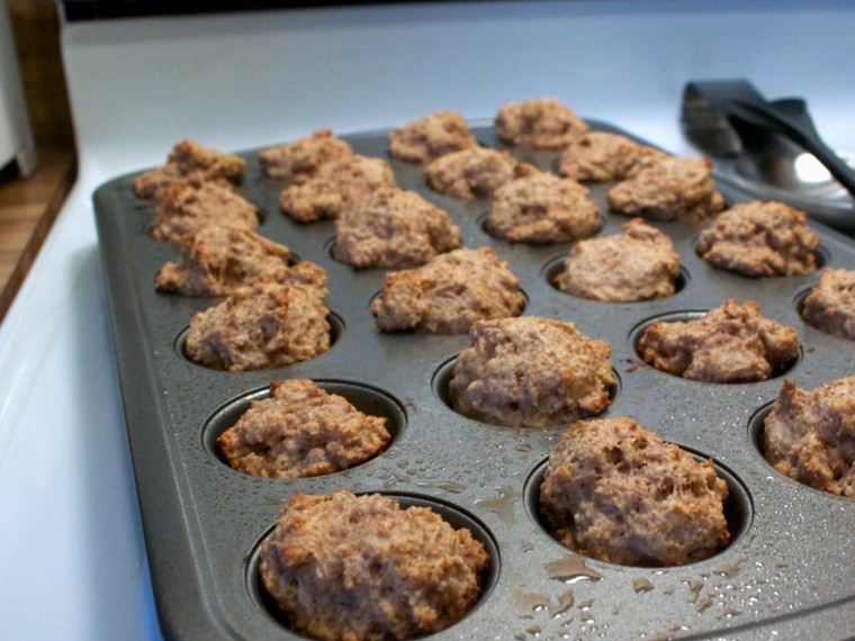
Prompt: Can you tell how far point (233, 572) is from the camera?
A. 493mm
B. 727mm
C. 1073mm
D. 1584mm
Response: A

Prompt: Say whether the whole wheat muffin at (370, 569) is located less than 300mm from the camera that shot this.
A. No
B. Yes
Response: A

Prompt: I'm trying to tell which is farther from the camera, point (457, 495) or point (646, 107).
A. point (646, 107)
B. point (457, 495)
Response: A

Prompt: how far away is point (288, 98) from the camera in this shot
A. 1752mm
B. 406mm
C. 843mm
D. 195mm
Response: C

